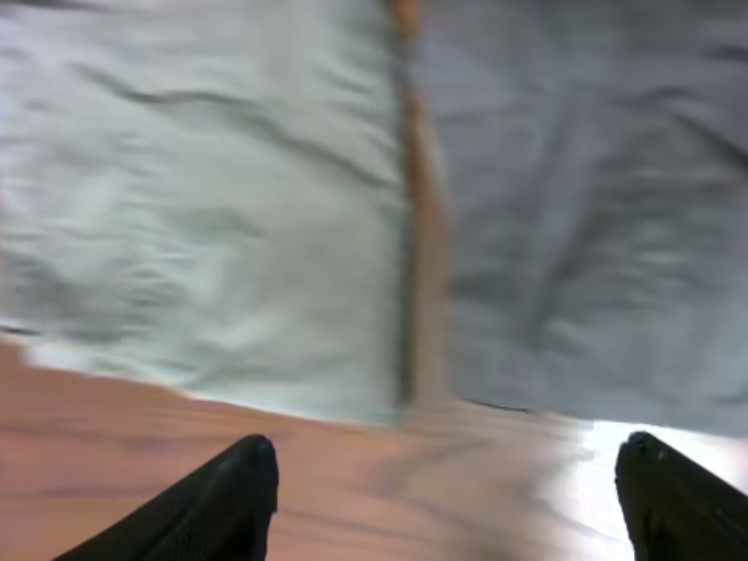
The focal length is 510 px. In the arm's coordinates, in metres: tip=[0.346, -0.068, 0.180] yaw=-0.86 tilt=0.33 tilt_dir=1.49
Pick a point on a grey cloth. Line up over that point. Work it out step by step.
Grey cloth: at (691, 141)
Spot straight below the gripper: (529, 268)
Offset right in the image ≈ 0.075 m
Offset up in the image ≈ 0.067 m
Image right, in the arm's axes = (cos(yaw), sin(yaw)) = (cos(-0.86), sin(-0.86)) = (0.652, -0.758)
Image up, in the arm's axes = (-sin(yaw), cos(yaw)) = (0.758, 0.652)
Move = offset right · image right + offset up · image up = 0.075 · (0.652, -0.758) + 0.067 · (0.758, 0.652) = (0.100, -0.013) m
Target = tip + move = (0.346, -0.068) + (0.100, -0.013) = (0.446, -0.081) m
Length of the move = √(0.100² + (-0.013)²) = 0.101 m
Lined up before the move (within 0.02 m)? 0.101 ≥ 0.02, so no
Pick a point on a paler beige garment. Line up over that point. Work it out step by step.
Paler beige garment: at (189, 119)
Spot straight below the gripper: (529, 268)
Offset right in the image ≈ -0.189 m
Offset up in the image ≈ 0.079 m
Image right, in the arm's axes = (cos(yaw), sin(yaw)) = (cos(-0.86), sin(-0.86)) = (0.652, -0.758)
Image up, in the arm's axes = (-sin(yaw), cos(yaw)) = (0.758, 0.652)
Move = offset right · image right + offset up · image up = -0.189 · (0.652, -0.758) + 0.079 · (0.758, 0.652) = (-0.063, 0.195) m
Target = tip + move = (0.346, -0.068) + (-0.063, 0.195) = (0.283, 0.127) m
Length of the move = √((-0.063)² + 0.195²) = 0.205 m
Lined up before the move (within 0.02 m)? 0.205 ≥ 0.02, so no
